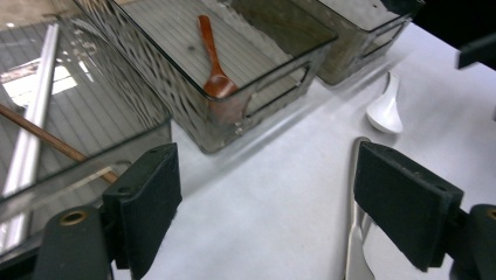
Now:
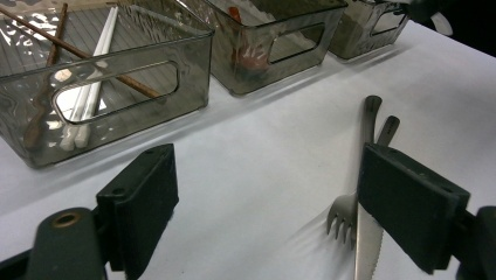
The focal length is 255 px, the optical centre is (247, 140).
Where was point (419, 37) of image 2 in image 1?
[412, 43]
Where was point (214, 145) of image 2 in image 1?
[183, 232]
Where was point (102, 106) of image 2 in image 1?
hidden
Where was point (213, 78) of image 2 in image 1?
[179, 129]
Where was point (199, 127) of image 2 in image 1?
hidden
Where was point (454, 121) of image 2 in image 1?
[445, 162]
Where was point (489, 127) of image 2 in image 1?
[479, 166]
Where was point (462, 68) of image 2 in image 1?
[454, 84]
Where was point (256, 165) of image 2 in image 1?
[232, 255]
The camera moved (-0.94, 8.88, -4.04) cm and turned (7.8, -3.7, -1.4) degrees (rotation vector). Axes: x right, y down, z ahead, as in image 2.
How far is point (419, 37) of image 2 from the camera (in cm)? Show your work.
Same point in image 1: (412, 43)
Lens distortion: small
Without the rotation = (412, 43) rotated by (-7.8, 3.7, 1.4) degrees = (431, 82)
Parallax in y = 82 − 37 = 45 px
Pixels from centre = 82 − 140 = -58 px
Depth = (focal length × move down − pixels from centre × move ahead) ÷ parallax = (255 × 8.88 − (-58) × (-4.04)) ÷ 45 = (2264.4 − 234.32) ÷ 45 = 2030.08 ÷ 45 = 45.1 cm
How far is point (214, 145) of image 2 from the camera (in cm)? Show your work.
Same point in image 1: (183, 232)
Lens distortion: small
Without the rotation = (183, 232) rotated by (-7.8, 3.7, 1.4) degrees = (194, 270)
Parallax in y = 270 − 145 = 125 px
Pixels from centre = 270 − 140 = 130 px
Depth = (focal length × move down − pixels from centre × move ahead) ÷ parallax = (255 × 8.88 − 130 × (-4.04)) ÷ 125 = (2264.4 − (-525.2)) ÷ 125 = 2789.6 ÷ 125 = 22.3 cm
